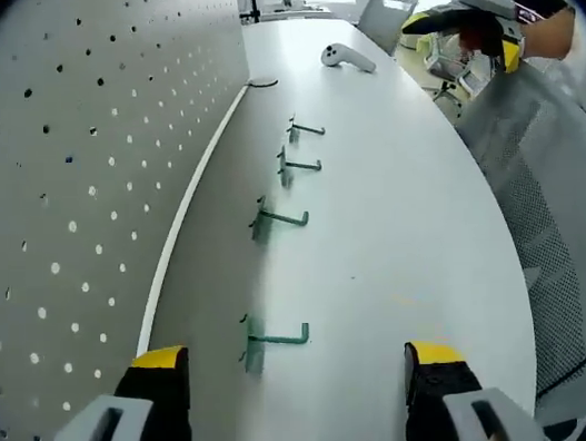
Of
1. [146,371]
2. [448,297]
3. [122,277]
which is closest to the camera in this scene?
[146,371]

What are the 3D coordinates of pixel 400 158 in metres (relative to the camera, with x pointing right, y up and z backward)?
(0.125, 0.074, -0.247)

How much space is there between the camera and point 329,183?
22.8 cm

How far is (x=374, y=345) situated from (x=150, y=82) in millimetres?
265

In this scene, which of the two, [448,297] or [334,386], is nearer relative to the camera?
[334,386]

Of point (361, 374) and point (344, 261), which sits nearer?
point (361, 374)

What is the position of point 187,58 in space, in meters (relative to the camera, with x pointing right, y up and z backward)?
(-0.111, 0.173, -0.187)

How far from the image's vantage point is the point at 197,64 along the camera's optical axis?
209mm

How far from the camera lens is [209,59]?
0.236 meters

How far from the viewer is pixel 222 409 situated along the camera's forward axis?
0.385 feet

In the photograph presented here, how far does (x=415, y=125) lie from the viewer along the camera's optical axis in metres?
0.293

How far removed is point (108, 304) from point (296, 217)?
0.166m

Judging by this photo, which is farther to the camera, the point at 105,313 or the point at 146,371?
the point at 105,313

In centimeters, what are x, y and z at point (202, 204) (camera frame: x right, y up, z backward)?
(-9.0, 1.7, -22.5)

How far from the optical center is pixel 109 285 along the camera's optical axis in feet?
0.381

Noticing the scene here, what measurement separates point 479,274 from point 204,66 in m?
0.367

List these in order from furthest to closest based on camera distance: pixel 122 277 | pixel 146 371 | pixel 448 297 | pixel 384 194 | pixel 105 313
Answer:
pixel 384 194, pixel 448 297, pixel 122 277, pixel 105 313, pixel 146 371

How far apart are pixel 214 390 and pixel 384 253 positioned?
16.8cm

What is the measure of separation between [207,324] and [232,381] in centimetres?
4.7

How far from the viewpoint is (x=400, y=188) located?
0.722ft

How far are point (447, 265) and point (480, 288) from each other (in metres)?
0.042

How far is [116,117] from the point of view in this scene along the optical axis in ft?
0.378

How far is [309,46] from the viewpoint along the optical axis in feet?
1.981
